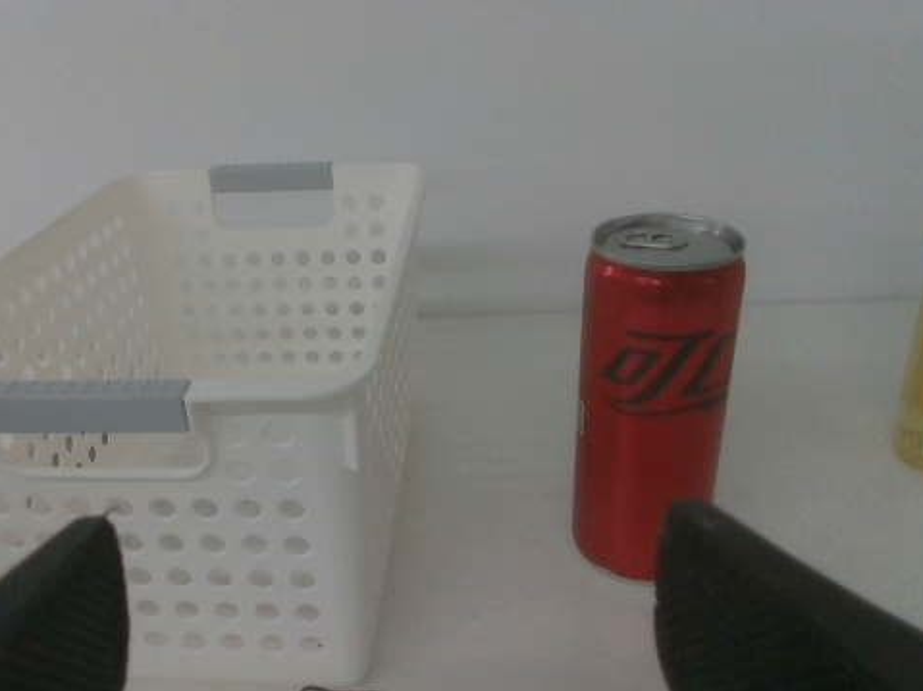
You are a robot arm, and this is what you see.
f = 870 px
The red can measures 5.3cm across.
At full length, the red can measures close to 15.2cm.
